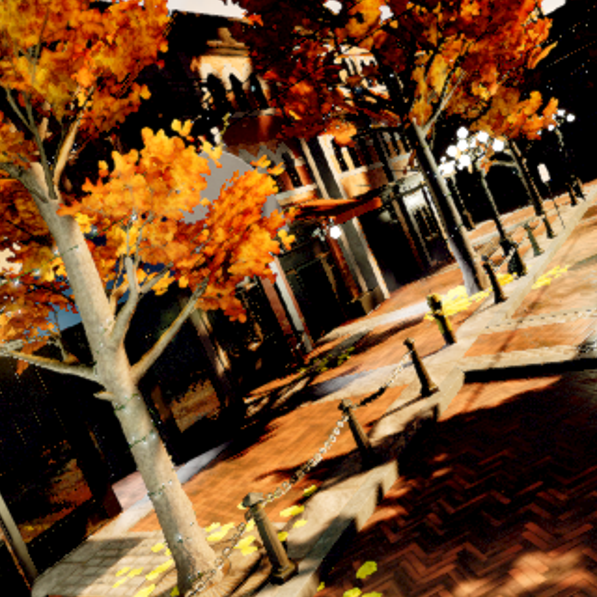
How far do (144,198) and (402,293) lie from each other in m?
14.8

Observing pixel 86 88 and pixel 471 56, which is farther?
pixel 471 56

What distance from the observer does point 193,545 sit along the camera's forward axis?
586 centimetres

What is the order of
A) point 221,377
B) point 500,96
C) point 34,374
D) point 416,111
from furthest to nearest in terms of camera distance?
point 500,96 > point 416,111 > point 221,377 > point 34,374

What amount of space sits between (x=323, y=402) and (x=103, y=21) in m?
7.21

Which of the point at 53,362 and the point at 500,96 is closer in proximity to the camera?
the point at 53,362

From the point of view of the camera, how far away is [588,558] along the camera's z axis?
436 centimetres

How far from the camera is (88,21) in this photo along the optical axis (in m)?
5.12

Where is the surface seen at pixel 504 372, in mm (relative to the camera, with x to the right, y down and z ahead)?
(2901, 1047, 8538)

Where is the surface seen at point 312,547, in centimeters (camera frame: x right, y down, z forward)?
(13, 243, 580)

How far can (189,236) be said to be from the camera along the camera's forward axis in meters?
5.34

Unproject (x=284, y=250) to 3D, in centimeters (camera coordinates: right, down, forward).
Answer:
(-40, -128, 1618)

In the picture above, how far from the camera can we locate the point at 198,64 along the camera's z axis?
1592cm

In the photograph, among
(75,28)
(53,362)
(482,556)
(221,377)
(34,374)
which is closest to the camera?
(482,556)

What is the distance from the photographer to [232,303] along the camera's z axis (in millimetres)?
5518

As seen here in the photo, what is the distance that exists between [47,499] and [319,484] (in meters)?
4.14

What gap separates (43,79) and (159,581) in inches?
204

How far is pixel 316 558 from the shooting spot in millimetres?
5554

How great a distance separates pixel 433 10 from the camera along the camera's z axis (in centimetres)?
1197

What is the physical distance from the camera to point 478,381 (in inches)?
347

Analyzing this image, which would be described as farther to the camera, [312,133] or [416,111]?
[312,133]

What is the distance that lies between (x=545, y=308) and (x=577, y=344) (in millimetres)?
2973

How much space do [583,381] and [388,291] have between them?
42.1 feet
